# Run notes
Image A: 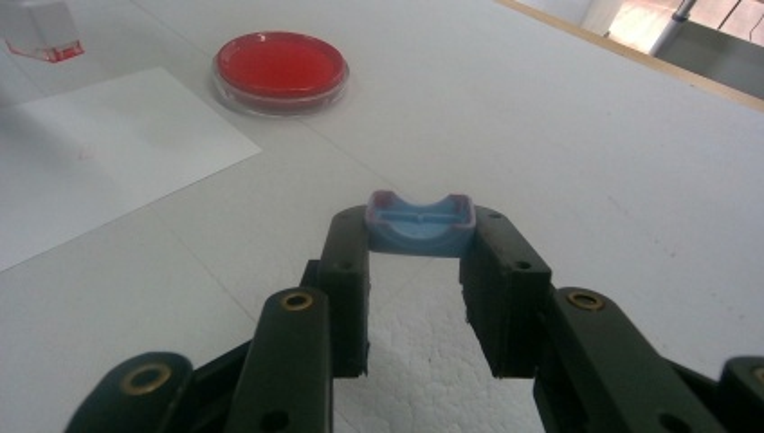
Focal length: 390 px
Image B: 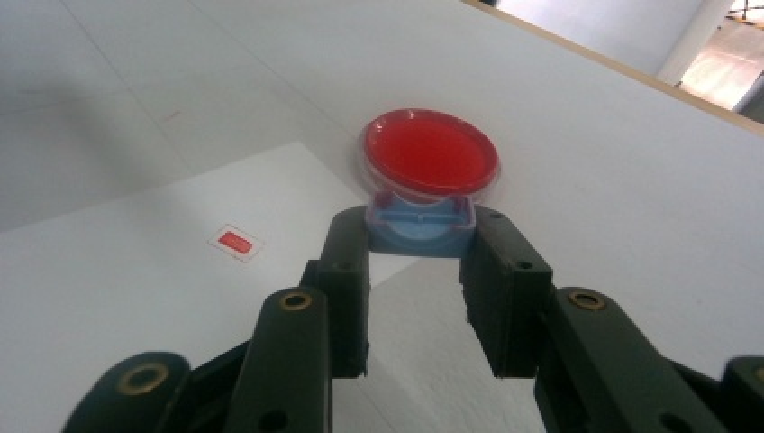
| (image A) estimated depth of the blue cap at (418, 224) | 8.1 centimetres |
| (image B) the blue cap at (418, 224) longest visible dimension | 2.3 centimetres |
